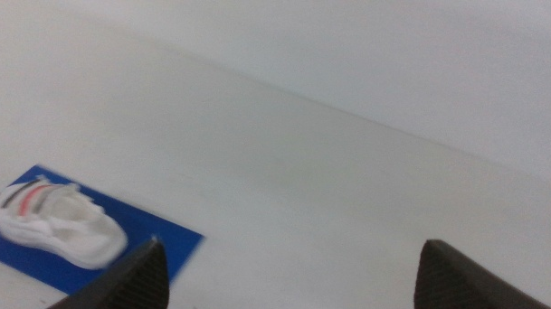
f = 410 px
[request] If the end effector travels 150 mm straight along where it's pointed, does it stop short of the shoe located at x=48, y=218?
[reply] yes
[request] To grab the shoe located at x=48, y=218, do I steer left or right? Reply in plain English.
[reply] Compared with the jaws, the shoe located at x=48, y=218 is off to the left.
